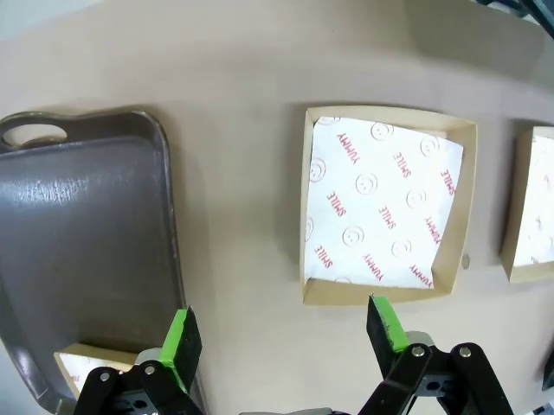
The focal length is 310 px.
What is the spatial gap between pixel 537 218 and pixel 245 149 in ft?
0.959

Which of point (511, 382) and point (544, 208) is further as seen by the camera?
point (511, 382)

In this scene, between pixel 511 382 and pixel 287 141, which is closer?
pixel 287 141

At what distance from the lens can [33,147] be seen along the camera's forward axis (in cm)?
22.3

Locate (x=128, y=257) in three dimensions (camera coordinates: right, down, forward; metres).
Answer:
(-0.129, 0.040, 0.250)

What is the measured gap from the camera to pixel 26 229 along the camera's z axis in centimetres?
24.5

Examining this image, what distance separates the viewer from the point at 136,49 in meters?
0.207

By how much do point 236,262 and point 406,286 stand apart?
147mm

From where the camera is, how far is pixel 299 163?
0.232m

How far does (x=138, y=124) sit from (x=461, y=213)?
0.854 feet

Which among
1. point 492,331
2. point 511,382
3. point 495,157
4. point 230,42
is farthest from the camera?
point 511,382

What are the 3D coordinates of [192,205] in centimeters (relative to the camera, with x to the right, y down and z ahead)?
(-6.6, -0.5, 24.1)

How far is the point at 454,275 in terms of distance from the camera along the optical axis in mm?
228

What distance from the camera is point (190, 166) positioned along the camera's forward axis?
0.233m

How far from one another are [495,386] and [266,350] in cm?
24.1

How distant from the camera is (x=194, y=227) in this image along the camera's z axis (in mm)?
246

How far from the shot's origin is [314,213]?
0.240 meters
